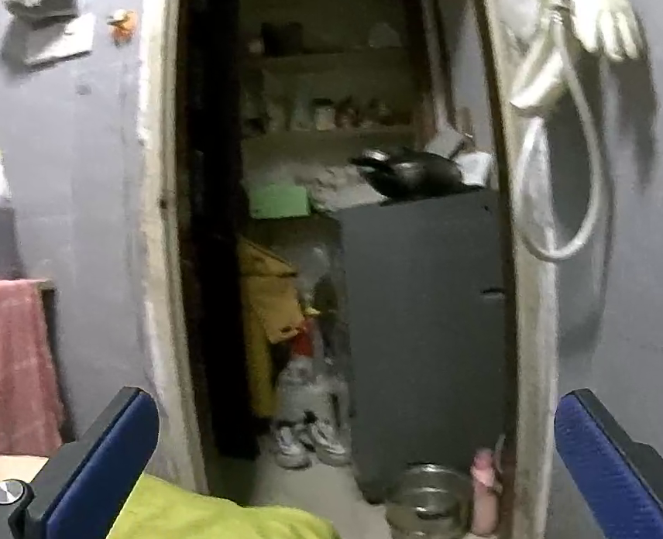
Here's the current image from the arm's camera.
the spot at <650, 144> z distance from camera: 0.6 meters
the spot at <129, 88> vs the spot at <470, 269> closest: The spot at <129, 88>
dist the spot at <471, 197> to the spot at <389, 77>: 1.1 meters
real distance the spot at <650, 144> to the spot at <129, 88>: 0.9 meters
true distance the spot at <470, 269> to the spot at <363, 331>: 0.3 meters
